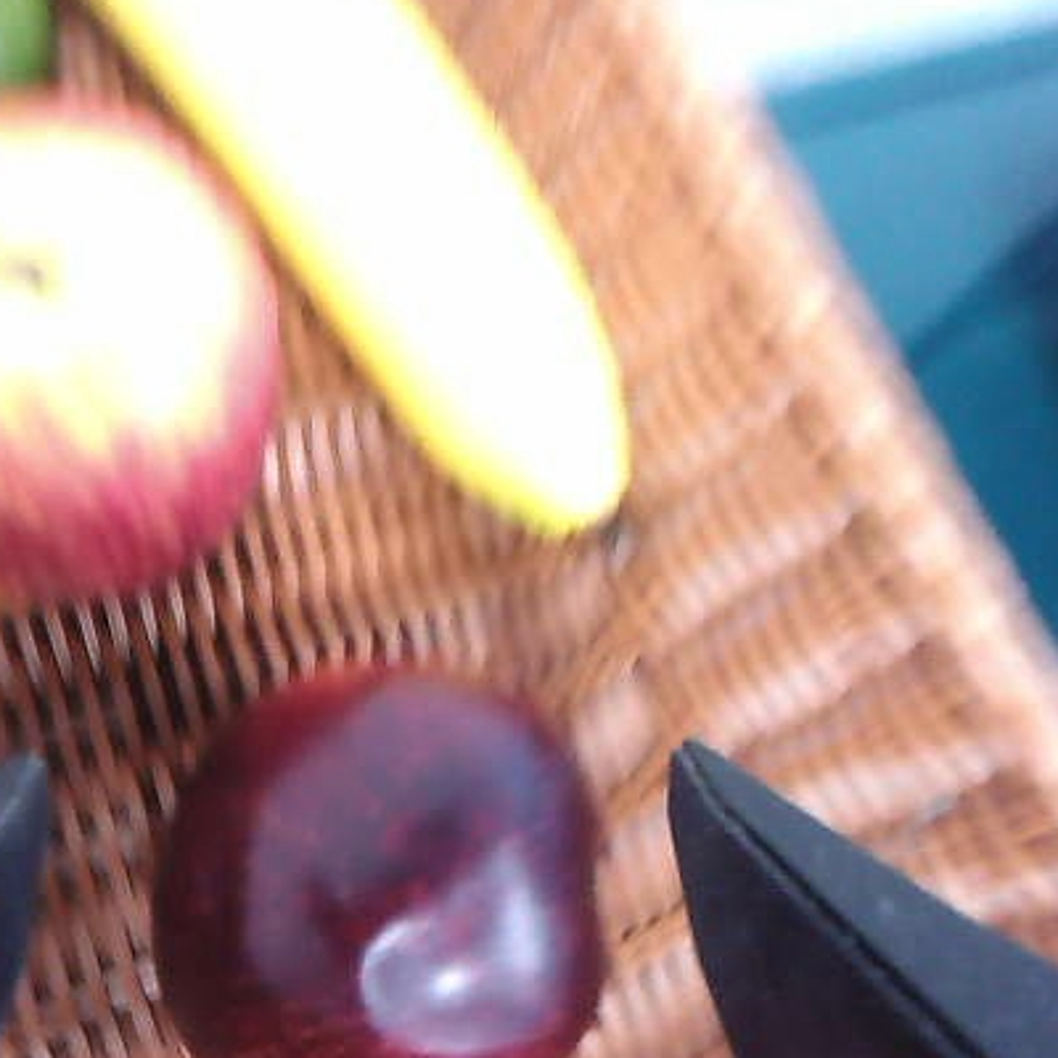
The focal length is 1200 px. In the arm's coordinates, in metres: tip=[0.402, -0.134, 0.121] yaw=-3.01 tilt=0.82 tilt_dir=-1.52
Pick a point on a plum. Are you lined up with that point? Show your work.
Plum: pixel (376, 892)
Going straight down, the gripper lands at: (357, 823)
Gap right in the picture ≈ 0.002 m
Gap up in the picture ≈ -0.007 m
Picture right, in the arm's axes = (cos(yaw), sin(yaw)) = (cos(-3.01), sin(-3.01)) = (-0.991, -0.131)
Picture up, in the arm's axes = (-sin(yaw), cos(yaw)) = (0.131, -0.991)
Move = gap right · picture right + gap up · picture up = 0.002 · (-0.991, -0.131) + (-0.007) · (0.131, -0.991) = (-0.003, 0.007) m
Goal = tip + move = (0.402, -0.134) + (-0.003, 0.007) = (0.399, -0.127) m
Distance to move = √((-0.003)² + 0.007²) = 0.008 m
Lined up (within 0.02 m)? 0.008 < 0.02, so yes
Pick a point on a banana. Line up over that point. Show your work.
Banana: pixel (331, 149)
Going straight down, the gripper lands at: (357, 823)
Gap right in the picture ≈ -0.003 m
Gap up in the picture ≈ 0.107 m
Picture right, in the arm's axes = (cos(yaw), sin(yaw)) = (cos(-3.01), sin(-3.01)) = (-0.991, -0.131)
Picture up, in the arm's axes = (-sin(yaw), cos(yaw)) = (0.131, -0.991)
Move = gap right · picture right + gap up · picture up = -0.003 · (-0.991, -0.131) + 0.107 · (0.131, -0.991) = (0.017, -0.106) m
Goal = tip + move = (0.402, -0.134) + (0.017, -0.106) = (0.419, -0.240) m
Distance to move = √(0.017² + (-0.106)²) = 0.107 m
Lined up before moving (within 0.02 m)? 0.107 ≥ 0.02, so no
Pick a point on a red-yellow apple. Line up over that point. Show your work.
Red-yellow apple: pixel (33, 347)
Going straight down, the gripper lands at: (357, 823)
Gap right in the picture ≈ -0.042 m
Gap up in the picture ≈ 0.057 m
Picture right, in the arm's axes = (cos(yaw), sin(yaw)) = (cos(-3.01), sin(-3.01)) = (-0.991, -0.131)
Picture up, in the arm's axes = (-sin(yaw), cos(yaw)) = (0.131, -0.991)
Move = gap right · picture right + gap up · picture up = -0.042 · (-0.991, -0.131) + 0.057 · (0.131, -0.991) = (0.049, -0.051) m
Goal = tip + move = (0.402, -0.134) + (0.049, -0.051) = (0.451, -0.185) m
Distance to move = √(0.049² + (-0.051)²) = 0.071 m
Lined up before moving (within 0.02 m)? 0.071 ≥ 0.02, so no
